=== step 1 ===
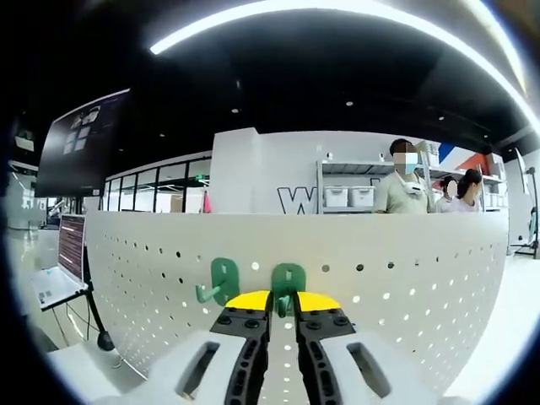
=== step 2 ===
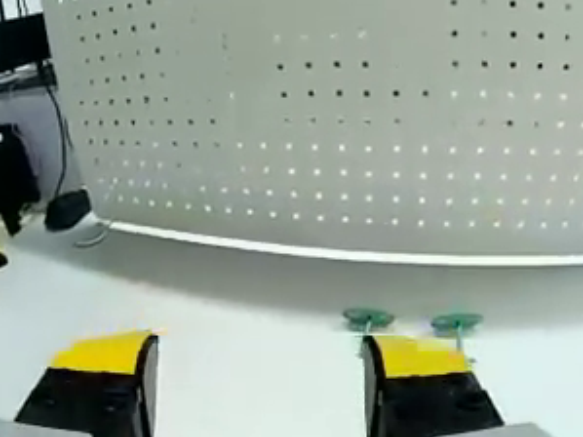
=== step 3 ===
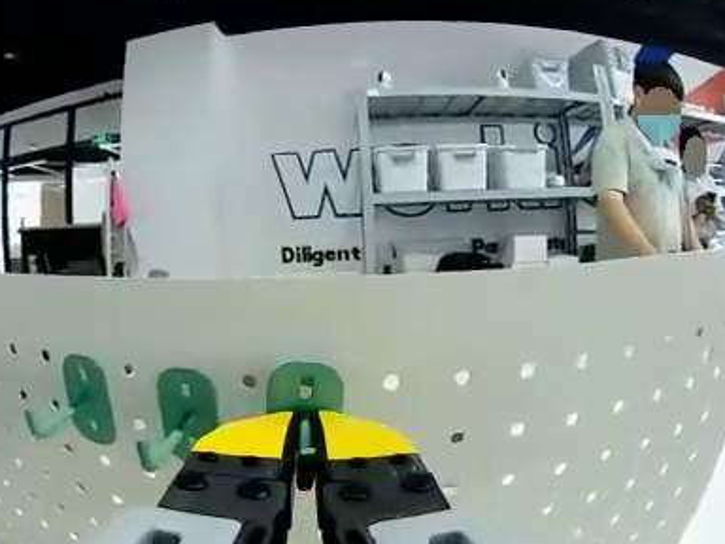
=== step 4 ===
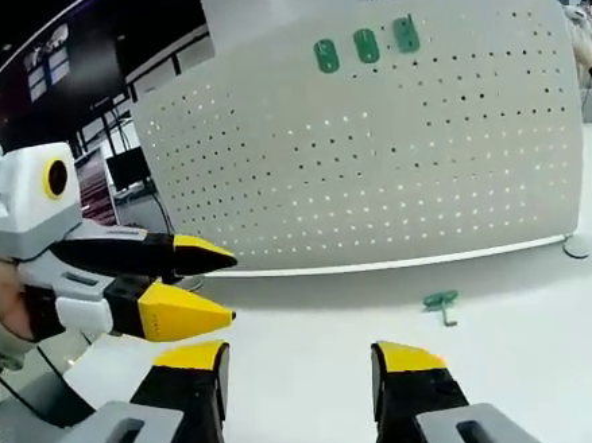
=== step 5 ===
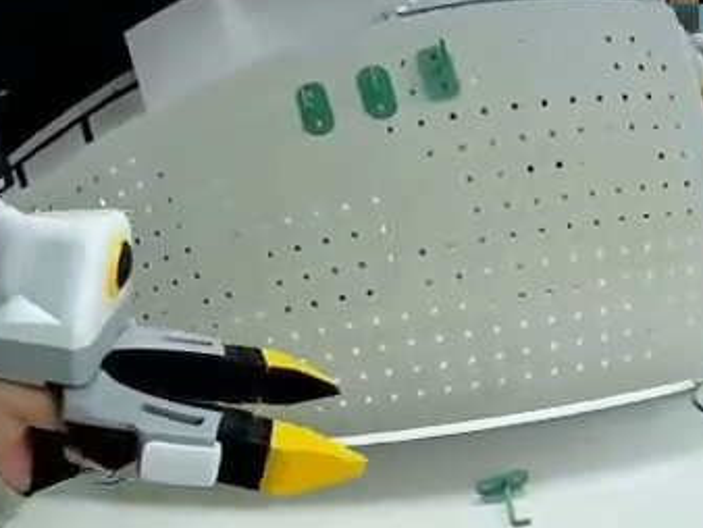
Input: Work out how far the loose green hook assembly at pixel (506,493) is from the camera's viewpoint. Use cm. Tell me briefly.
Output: Somewhere near 29.3 cm.
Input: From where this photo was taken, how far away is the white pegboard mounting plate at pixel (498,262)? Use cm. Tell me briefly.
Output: 35.4 cm, roughly.
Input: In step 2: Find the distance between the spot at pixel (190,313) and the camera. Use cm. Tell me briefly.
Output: It's roughly 38.2 cm from the lens.
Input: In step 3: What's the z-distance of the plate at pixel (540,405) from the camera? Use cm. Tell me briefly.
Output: Depth: 14.3 cm.
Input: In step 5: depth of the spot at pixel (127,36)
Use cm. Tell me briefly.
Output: The camera is 256.6 cm from the spot at pixel (127,36).
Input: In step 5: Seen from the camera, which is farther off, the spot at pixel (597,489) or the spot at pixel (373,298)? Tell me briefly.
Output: The spot at pixel (373,298) is farther.
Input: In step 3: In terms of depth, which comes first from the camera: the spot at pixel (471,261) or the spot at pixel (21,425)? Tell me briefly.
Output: The nearer one is the spot at pixel (21,425).
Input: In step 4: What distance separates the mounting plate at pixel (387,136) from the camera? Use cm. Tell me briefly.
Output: Roughly 33.4 cm from the viewpoint.
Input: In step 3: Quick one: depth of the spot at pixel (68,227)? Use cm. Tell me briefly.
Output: About 252.0 cm.
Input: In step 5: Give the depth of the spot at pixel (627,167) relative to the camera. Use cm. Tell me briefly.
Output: It's 31.6 cm away.
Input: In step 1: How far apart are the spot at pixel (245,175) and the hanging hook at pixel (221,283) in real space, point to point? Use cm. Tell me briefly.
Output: approx 256.8 cm
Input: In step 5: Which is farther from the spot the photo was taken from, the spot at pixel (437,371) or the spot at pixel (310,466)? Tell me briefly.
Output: The spot at pixel (437,371) is further away.
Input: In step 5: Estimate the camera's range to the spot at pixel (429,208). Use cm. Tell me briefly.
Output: 35.2 cm, roughly.
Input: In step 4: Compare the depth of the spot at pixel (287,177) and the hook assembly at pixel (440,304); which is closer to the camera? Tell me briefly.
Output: The hook assembly at pixel (440,304).
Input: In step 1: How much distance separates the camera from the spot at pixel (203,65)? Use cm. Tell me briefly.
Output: The depth is 151.6 cm.
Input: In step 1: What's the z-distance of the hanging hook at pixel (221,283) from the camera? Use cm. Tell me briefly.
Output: Approximately 13.1 cm.
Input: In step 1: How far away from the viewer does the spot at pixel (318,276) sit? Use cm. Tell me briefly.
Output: 11.9 cm, roughly.
